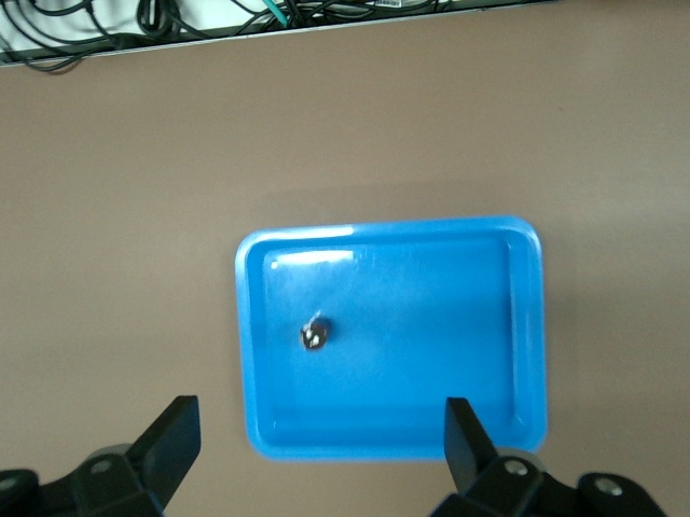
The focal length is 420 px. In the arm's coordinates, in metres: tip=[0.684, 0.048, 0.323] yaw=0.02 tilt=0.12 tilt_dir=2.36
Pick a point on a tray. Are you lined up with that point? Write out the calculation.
Tray: pixel (431, 323)
Going straight down, the gripper lands at: (363, 315)
Gap right in the picture ~ 0.079 m
Gap up in the picture ~ -0.011 m
Picture right, in the arm's axes = (cos(yaw), sin(yaw)) = (cos(0.02), sin(0.02)) = (1.000, 0.020)
Picture up, in the arm's axes = (-sin(yaw), cos(yaw)) = (-0.020, 1.000)
Move = gap right * picture right + gap up * picture up = 0.079 * (1.000, 0.020) + (-0.011) * (-0.020, 1.000) = (0.079, -0.009) m
Target = tip + move = (0.684, 0.048) + (0.079, -0.009) = (0.763, 0.039) m
Distance to move = sqrt(0.079**2 + (-0.009)**2) = 0.080 m
Lined up (within 0.02 m)? 0.080 >= 0.02, so no
